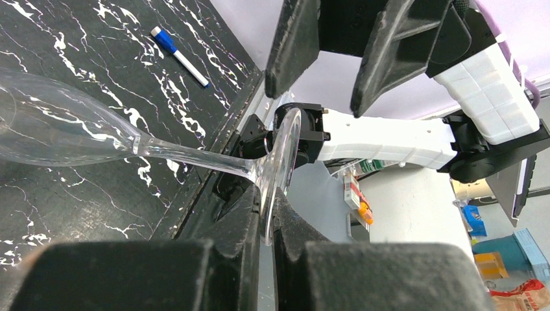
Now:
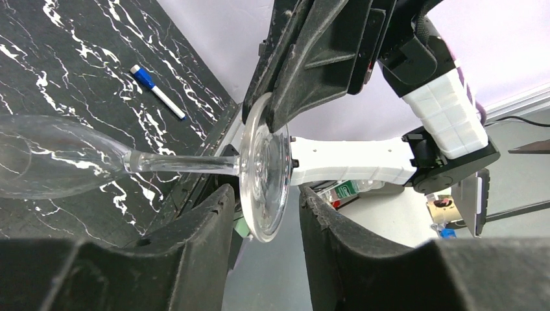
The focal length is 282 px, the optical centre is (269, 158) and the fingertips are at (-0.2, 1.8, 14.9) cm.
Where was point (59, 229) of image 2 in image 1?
[85, 200]
